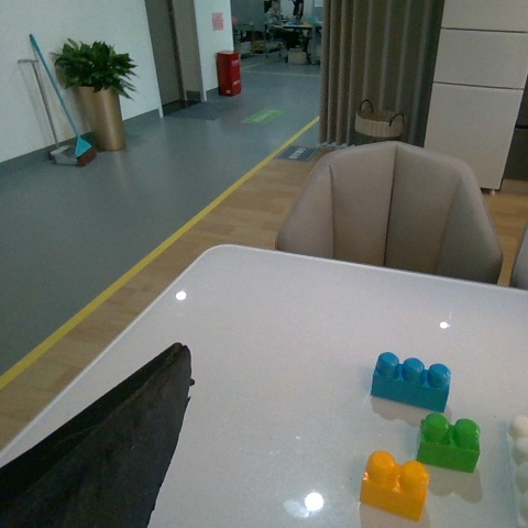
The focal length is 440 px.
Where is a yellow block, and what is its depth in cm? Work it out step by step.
Location: (395, 485)
Endpoints: (364, 476), (426, 494)
Apparent size = √((426 − 364)² + (494 − 476)²) = 65 px
Physical size ≈ 6.0 cm
Distance from the camera = focal length × physical size ÷ apparent size = 440 × 6.0 ÷ 65 = 40.6 cm
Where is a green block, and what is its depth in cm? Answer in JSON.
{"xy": [450, 443], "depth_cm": 46.6}
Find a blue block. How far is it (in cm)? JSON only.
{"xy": [410, 381], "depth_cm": 54.2}
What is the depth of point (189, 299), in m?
0.76
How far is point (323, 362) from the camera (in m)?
0.64
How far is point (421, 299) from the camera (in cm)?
78.2
